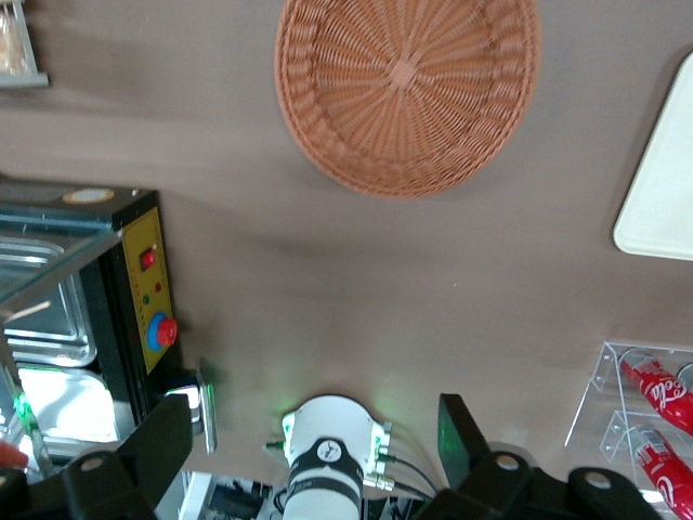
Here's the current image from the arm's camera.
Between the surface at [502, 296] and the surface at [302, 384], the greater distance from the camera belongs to the surface at [302, 384].
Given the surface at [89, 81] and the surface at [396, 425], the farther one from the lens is the surface at [396, 425].
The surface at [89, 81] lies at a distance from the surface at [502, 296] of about 65.1 centimetres.
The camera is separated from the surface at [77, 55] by 53.6 centimetres.
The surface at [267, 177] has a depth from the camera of 58.6 centimetres.
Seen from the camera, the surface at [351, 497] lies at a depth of 59.5 centimetres.
